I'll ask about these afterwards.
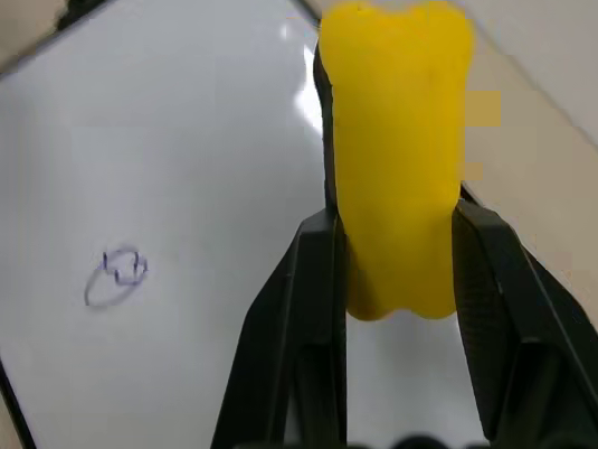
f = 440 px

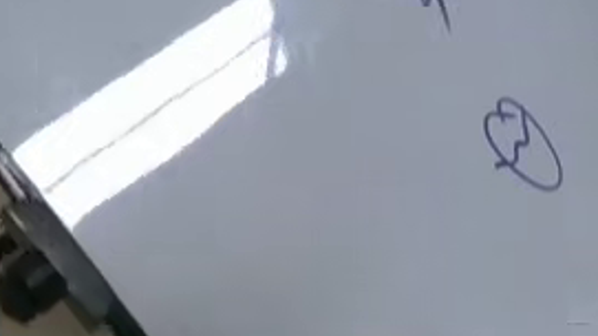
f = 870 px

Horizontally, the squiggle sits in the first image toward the left.
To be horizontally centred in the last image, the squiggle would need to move left.
